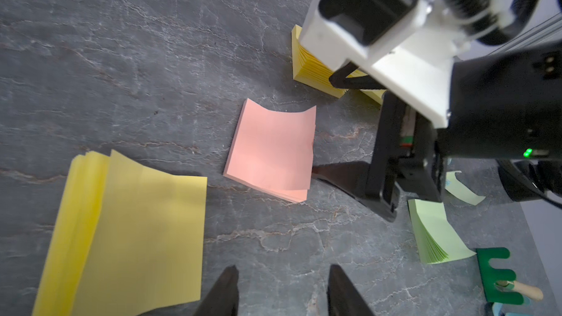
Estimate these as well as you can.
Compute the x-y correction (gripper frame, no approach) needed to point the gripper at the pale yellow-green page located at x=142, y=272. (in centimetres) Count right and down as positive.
(-8.0, 2.3)
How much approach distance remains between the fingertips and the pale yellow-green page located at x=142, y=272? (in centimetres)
2.0
